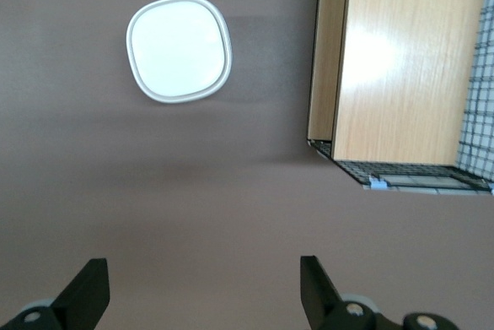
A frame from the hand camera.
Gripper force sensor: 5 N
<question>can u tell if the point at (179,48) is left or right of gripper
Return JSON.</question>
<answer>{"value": "left"}</answer>
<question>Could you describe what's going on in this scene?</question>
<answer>The camera looks down on a mostly bare brownish-grey surface, with two black gripper fingers poking in from the bottom. A white rounded item lies near the top, and a light wood-coloured box-like object with black mesh and checked material beside it fills the upper right corner. The gripper doesn't appear to be holding anything.</answer>
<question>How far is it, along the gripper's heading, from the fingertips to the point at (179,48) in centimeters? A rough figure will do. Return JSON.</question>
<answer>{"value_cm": 27}</answer>
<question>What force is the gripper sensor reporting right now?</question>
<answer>5 N</answer>
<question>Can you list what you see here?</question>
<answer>I see a white rounded lid or dish, a light wood-coloured box or drawer, a black wire mesh frame, some checked material, and two black gripper fingers on a plain brownish-grey surface.</answer>
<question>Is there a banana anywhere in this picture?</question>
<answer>No, there is no banana in view.</answer>
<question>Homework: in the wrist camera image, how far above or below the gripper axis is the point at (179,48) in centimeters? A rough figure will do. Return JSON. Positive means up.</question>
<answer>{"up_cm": 14}</answer>
